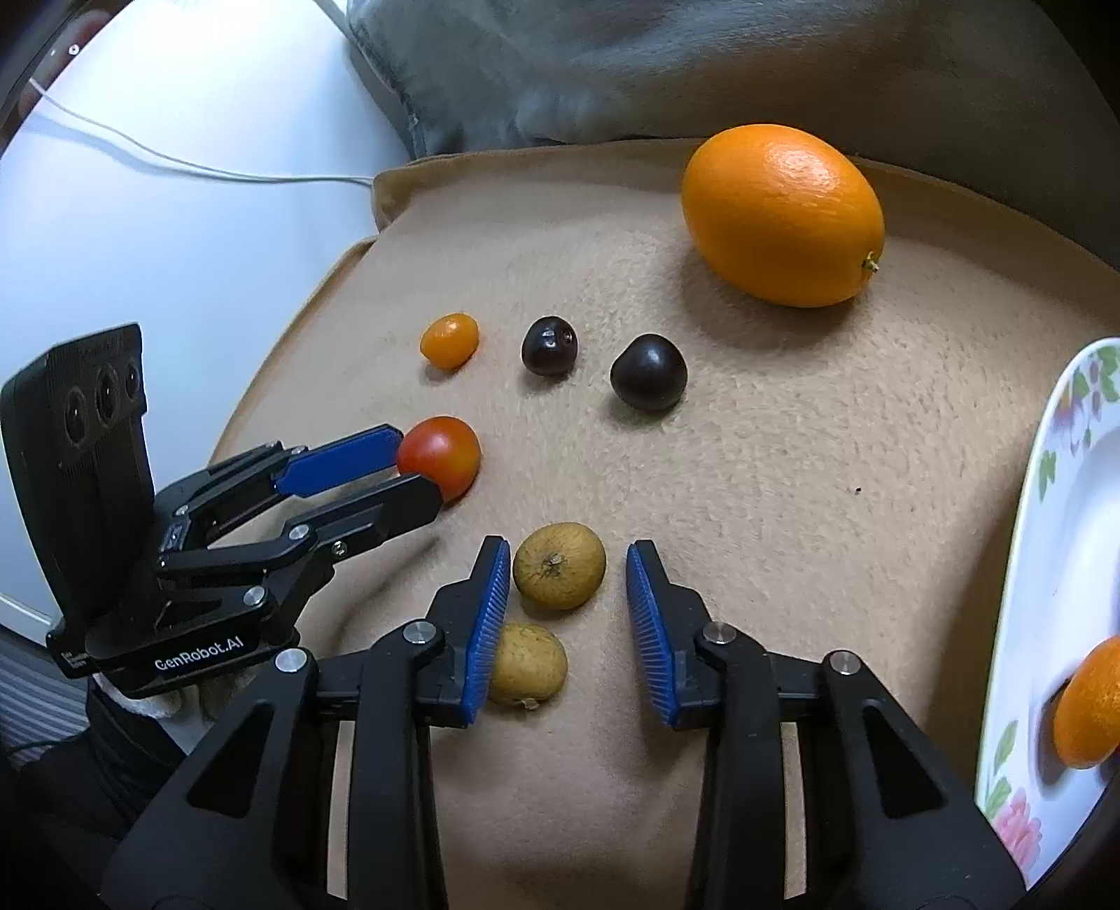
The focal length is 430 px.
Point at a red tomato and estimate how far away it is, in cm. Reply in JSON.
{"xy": [441, 450], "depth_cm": 15.3}
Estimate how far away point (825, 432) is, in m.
0.114
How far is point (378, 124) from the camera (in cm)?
28.2
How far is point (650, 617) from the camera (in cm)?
8.7
